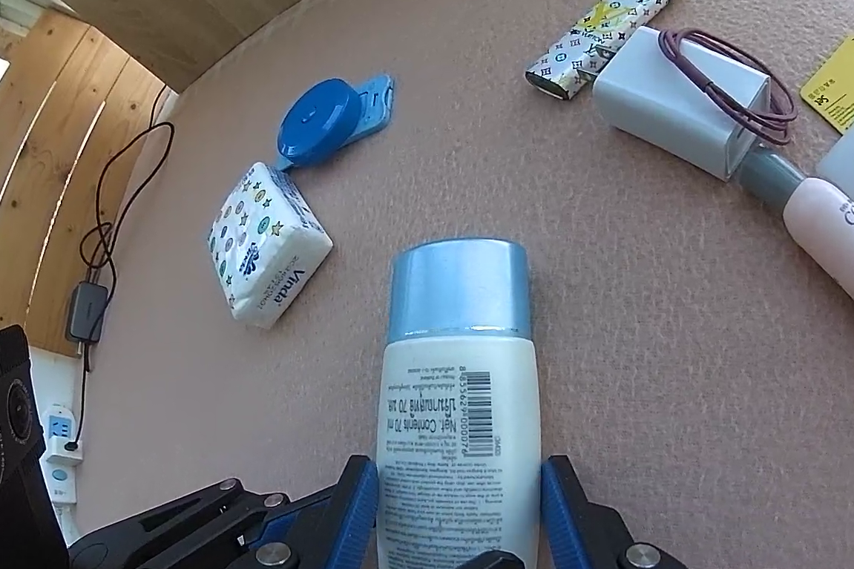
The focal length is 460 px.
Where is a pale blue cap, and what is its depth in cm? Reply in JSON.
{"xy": [452, 288], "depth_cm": 12.3}
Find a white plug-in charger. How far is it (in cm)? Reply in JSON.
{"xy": [645, 97], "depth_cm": 10.8}
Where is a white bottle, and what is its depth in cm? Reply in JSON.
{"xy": [460, 409], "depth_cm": 11.5}
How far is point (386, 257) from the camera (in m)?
0.178
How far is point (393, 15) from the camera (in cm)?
22.1
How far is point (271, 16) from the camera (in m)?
0.333
